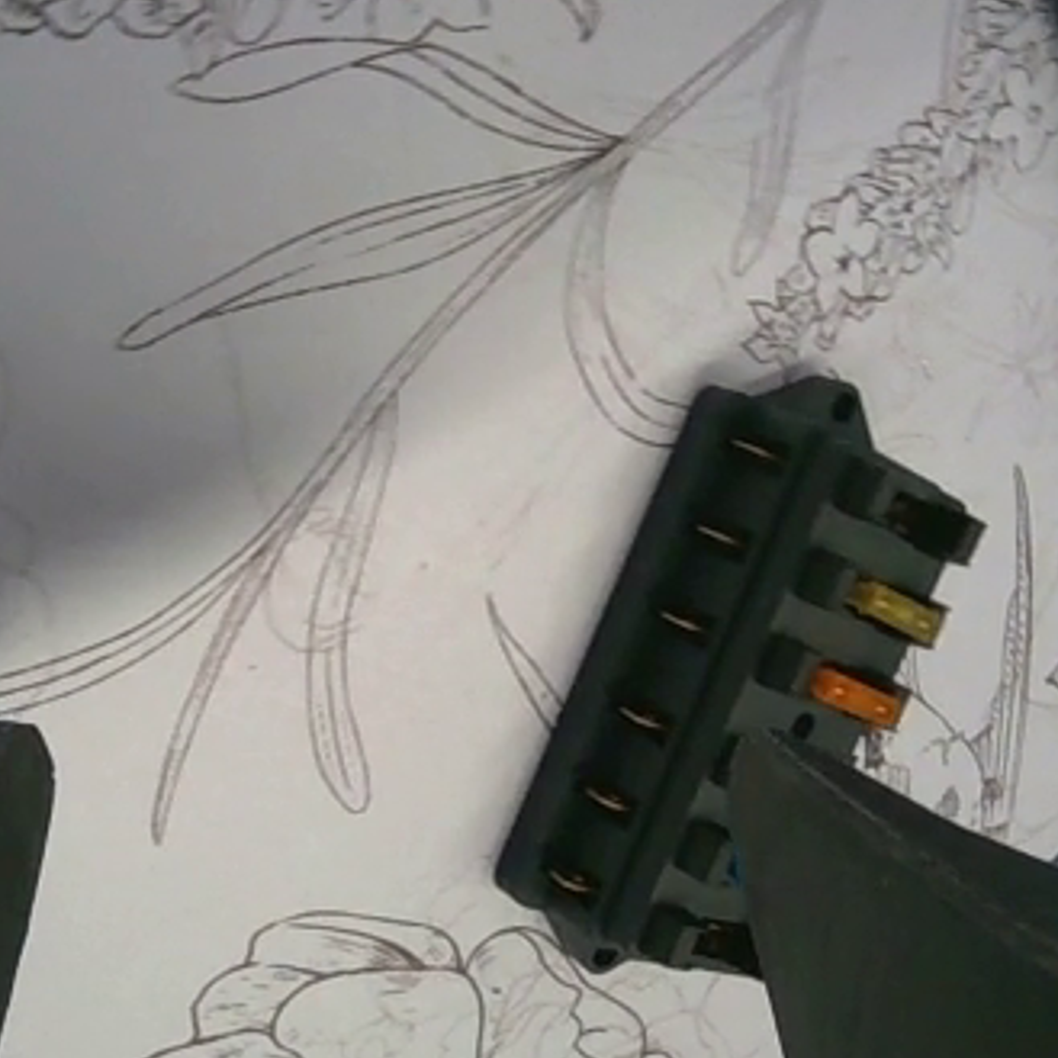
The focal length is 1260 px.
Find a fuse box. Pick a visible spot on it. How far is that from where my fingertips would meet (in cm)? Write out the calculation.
Where the fingertips would meet: at (347, 751), depth ~ 15.0 cm
Fuse box: at (738, 676), depth ~ 20.1 cm
Forward = object depth - fingertip depth = 20.1 - 15.0 = 5.1 cm
Right of the fingertips ~ 6.0 cm
Down from the fingertips ~ -0.6 cm
Distance = sqrt(forward**2 + right**2 + down**2) = sqrt(5.1**2 + 6.0**2 + (-0.6)**2) = 7.9 cm
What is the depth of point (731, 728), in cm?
20.1
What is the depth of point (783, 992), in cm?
13.0
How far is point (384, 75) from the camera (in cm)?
17.0
